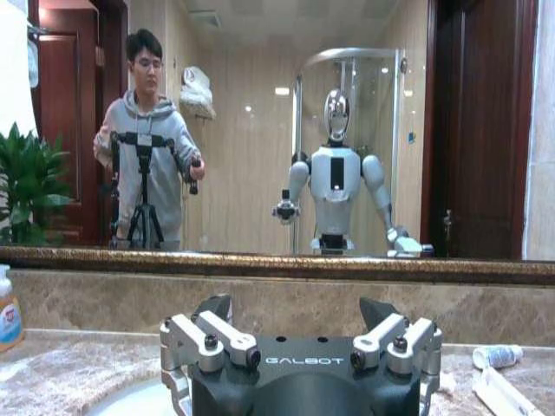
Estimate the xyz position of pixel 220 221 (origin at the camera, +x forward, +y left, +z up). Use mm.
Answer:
(2300, 496, -58)

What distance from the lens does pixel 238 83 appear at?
7.684 ft

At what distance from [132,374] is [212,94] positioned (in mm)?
1980

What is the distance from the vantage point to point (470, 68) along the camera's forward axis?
141.1 cm

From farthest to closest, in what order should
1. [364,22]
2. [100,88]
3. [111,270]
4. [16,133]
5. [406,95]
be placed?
[364,22], [406,95], [100,88], [16,133], [111,270]

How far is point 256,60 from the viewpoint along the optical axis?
235.4 cm

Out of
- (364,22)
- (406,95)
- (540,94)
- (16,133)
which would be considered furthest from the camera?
(364,22)

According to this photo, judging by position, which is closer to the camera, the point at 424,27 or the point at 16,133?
the point at 16,133

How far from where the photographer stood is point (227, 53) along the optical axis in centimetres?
232.3

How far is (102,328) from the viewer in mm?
708

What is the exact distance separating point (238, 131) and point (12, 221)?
1.701m

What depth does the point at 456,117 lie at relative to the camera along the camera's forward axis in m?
1.507

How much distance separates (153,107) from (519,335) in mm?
1420

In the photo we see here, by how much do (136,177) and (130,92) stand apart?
300mm

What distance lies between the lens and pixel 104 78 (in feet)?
4.989

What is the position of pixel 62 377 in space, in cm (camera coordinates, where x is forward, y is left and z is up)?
(58.8, 46.1, -26.0)

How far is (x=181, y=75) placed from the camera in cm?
184.6

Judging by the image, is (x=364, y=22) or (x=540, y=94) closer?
(x=540, y=94)

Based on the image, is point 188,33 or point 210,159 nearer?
point 188,33

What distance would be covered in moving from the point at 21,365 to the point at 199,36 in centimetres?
198.8

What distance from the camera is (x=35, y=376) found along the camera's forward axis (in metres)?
0.587

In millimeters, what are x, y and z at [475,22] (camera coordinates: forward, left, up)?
(1378, -952, 697)

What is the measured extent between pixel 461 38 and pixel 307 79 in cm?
104.9
